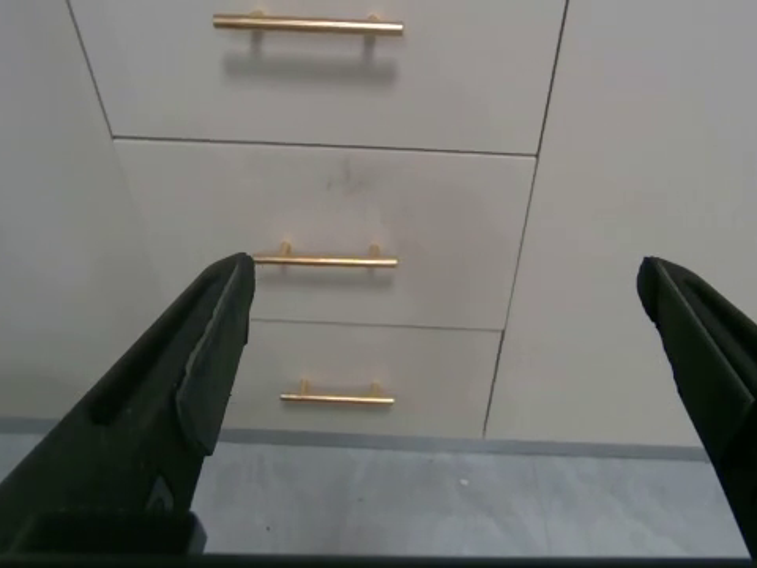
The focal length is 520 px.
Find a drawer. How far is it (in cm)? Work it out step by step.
Position in the image: (440, 87)
Endpoints: (95, 77), (549, 77)
Span in pixels = 549 − 95 = 454 px
True span ≈ 38.8 cm
Depth = focal length × true span / span in pixels = 520 × 38.8 / 454 = 44.4 cm
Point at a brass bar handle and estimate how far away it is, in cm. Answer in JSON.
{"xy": [283, 259], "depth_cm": 54.8}
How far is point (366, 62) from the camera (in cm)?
42.5
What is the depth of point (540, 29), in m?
0.402
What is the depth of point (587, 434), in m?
0.761
